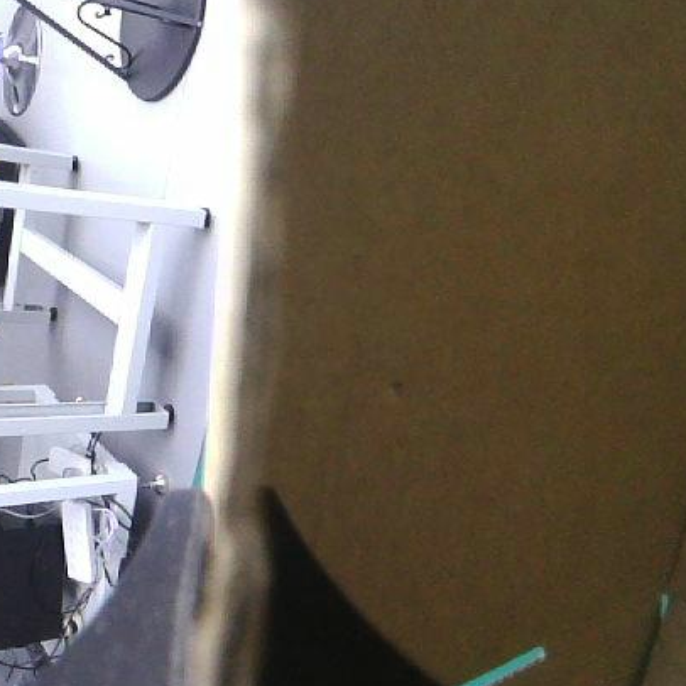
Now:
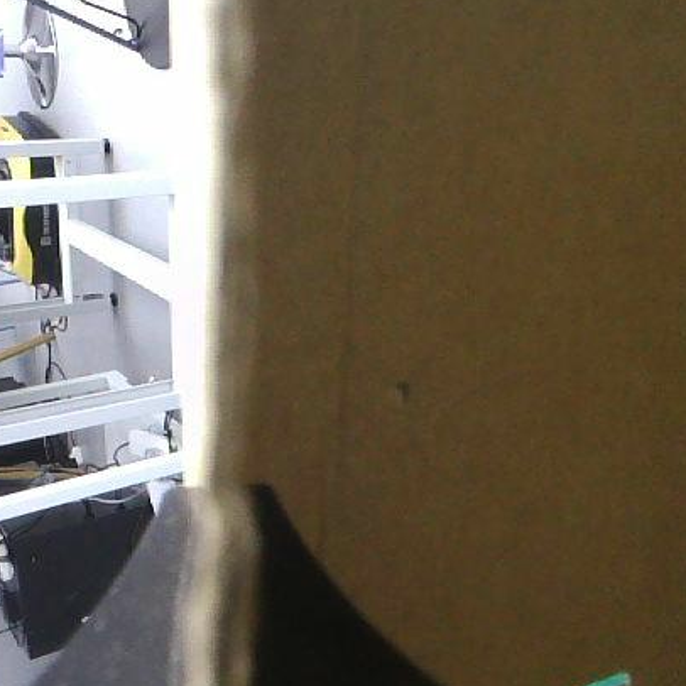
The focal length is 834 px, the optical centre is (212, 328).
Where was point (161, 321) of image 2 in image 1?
[102, 343]
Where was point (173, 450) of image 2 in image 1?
[93, 472]
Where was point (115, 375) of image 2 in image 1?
[43, 389]
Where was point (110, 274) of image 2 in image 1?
[56, 288]
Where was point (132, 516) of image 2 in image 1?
[38, 534]
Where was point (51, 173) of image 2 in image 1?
[14, 178]
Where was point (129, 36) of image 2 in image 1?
[119, 63]
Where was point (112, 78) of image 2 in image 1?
[93, 100]
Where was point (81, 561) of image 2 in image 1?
out of view
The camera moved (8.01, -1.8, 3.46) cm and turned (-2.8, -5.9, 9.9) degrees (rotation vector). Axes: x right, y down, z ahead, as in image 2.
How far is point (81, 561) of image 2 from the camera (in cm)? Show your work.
Same point in image 1: out of view, so can't triangulate
Depth ≈ 213.0 cm
